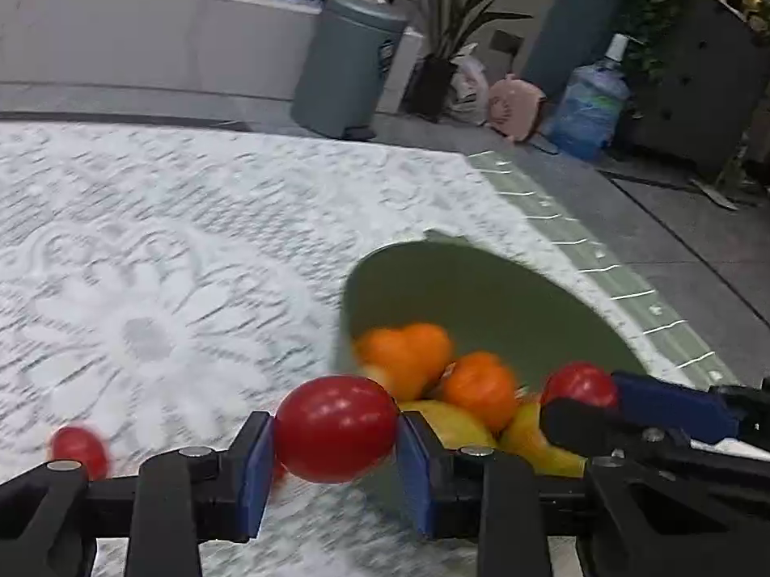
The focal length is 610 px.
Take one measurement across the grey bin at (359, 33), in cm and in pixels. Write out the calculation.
Real span ≈ 23.8 cm
Opposite edges: (307, 55), (386, 79)
Span in the image = √((386 − 307)² + (79 − 55)²) = 83 px
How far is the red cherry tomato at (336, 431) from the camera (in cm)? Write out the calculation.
Real span ≈ 2.7 cm
Opposite edges: (336, 376), (336, 482)
Span in the image = 482 − 376 = 106 px
Distance = focal length × real span / span in the image = 610 × 2.7 / 106 = 15.5 cm
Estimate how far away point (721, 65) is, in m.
2.588
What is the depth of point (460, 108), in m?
2.208
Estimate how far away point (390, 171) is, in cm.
63.8
